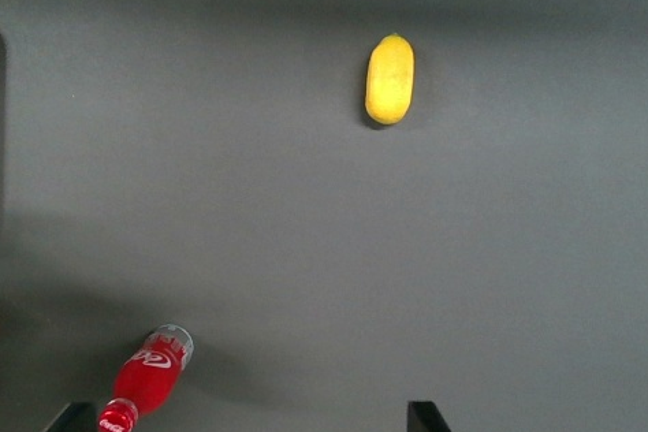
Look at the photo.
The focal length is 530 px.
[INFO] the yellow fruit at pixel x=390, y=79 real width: 0.046 m
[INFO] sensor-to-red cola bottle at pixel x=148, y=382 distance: 0.485 m
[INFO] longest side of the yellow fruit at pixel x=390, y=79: 0.092 m
